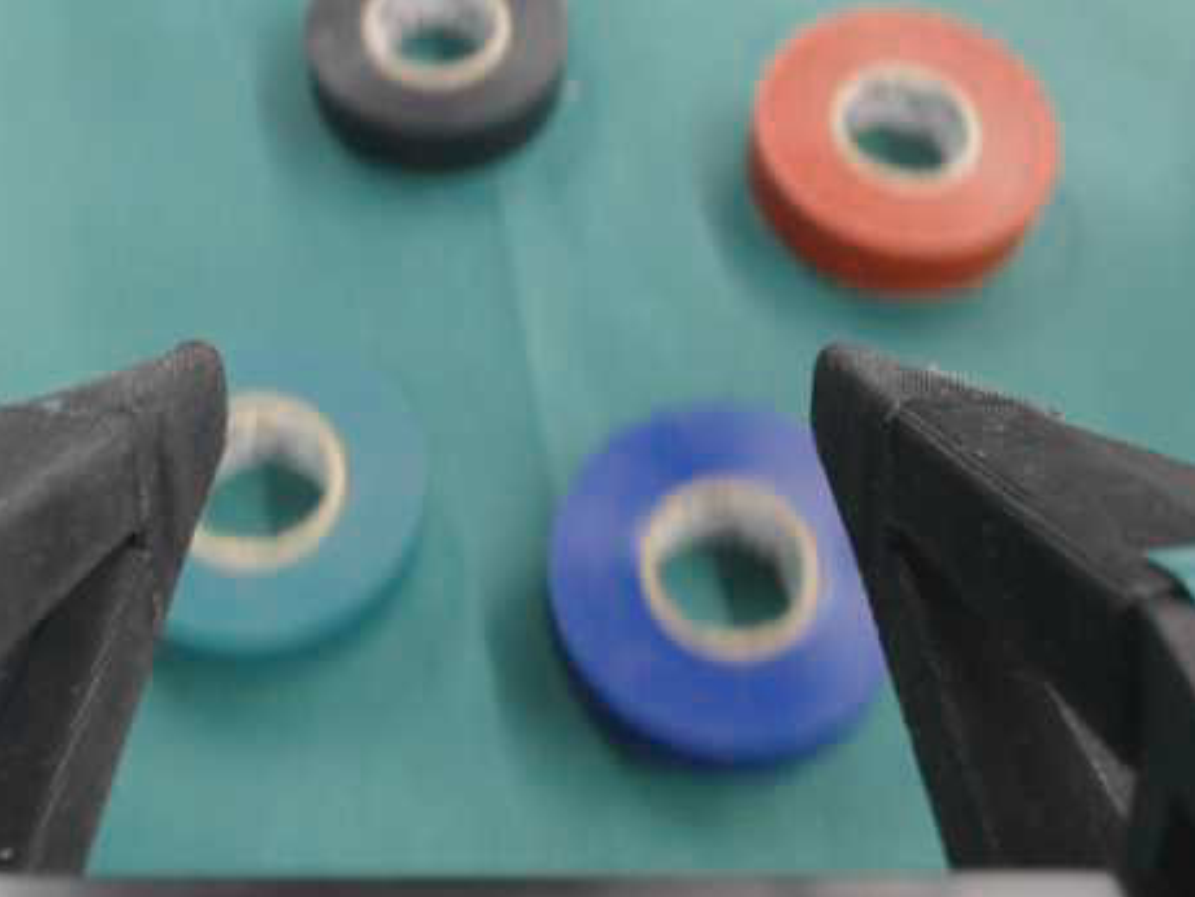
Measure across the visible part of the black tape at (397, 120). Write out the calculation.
Actual size ≈ 6.4 cm
Edges: (307, 51), (563, 51)
Size in pixels = 563 − 307 = 256 px
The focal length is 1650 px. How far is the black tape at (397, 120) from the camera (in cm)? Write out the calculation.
Distance = focal length × actual size ÷ size in pixels = 1650 × 6.4 ÷ 256 = 41.2 cm
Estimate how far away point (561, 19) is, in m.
0.417
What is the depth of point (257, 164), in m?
0.410
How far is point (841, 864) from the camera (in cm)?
31.9
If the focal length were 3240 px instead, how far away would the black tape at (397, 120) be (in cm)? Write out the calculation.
Distance = focal length × actual size ÷ size in pixels = 3240 × 6.4 ÷ 256 = 81.0 cm
